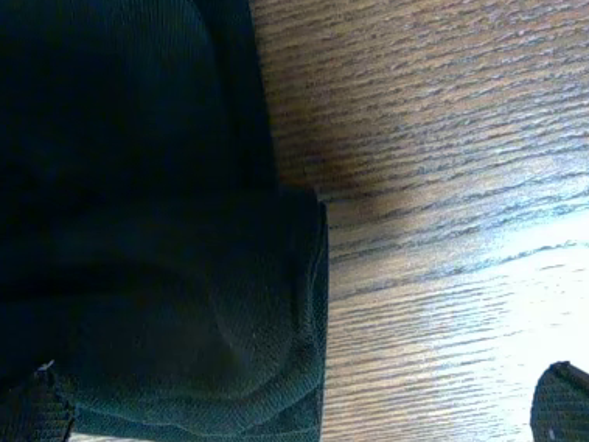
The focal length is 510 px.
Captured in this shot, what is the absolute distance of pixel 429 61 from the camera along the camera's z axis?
120 mm

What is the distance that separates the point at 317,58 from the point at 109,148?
5.8 centimetres

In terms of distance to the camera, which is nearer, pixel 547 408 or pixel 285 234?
pixel 547 408

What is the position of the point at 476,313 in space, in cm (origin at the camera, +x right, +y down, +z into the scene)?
(4.9, 2.5, 13.7)

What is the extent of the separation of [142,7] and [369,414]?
125mm

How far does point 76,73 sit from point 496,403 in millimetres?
144

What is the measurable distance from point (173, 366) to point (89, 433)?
4.8 centimetres

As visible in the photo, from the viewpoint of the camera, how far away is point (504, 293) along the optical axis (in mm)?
134

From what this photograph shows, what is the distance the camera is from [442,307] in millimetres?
137

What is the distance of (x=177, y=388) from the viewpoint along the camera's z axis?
123 millimetres

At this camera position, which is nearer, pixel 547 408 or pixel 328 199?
pixel 547 408

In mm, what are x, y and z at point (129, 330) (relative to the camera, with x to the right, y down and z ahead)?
(-40, 27, 125)

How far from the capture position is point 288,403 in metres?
0.13

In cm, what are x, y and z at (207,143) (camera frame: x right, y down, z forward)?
(-2.2, -2.0, 12.8)

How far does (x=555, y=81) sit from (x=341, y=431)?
11.2cm

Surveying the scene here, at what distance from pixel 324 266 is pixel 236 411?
1.68 inches

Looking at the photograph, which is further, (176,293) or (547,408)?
(176,293)

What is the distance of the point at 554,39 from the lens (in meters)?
0.12

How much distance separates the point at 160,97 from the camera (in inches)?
4.94

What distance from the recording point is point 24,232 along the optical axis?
0.440ft

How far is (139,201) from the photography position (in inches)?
5.20
